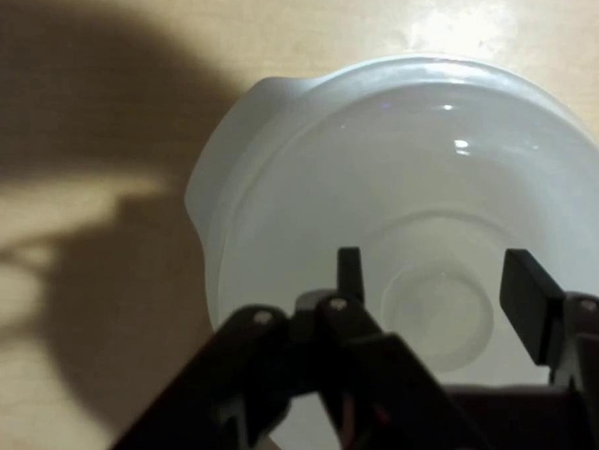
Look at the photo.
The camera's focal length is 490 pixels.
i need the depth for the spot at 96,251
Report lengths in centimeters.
33.2 centimeters
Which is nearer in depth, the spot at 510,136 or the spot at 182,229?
The spot at 510,136
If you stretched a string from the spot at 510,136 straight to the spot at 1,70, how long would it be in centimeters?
29.8 centimeters
